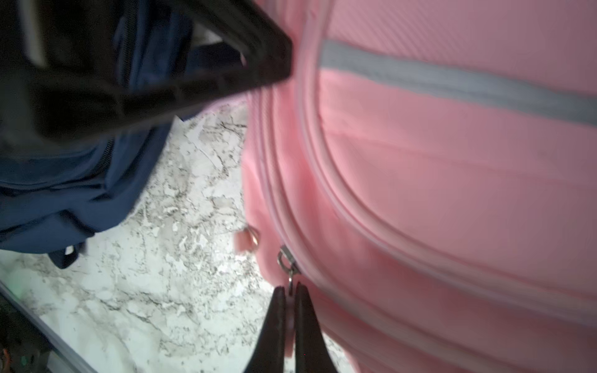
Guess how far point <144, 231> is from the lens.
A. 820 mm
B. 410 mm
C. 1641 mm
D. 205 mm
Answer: D
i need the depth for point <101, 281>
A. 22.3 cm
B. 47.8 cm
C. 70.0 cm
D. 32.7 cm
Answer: A
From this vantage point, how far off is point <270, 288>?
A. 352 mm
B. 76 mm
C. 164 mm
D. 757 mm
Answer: C
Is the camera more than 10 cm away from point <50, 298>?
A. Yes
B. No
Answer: A
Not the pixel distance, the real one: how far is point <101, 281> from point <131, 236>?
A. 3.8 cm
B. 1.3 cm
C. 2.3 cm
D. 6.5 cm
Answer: D
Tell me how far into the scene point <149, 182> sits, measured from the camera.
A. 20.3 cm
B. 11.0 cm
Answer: A
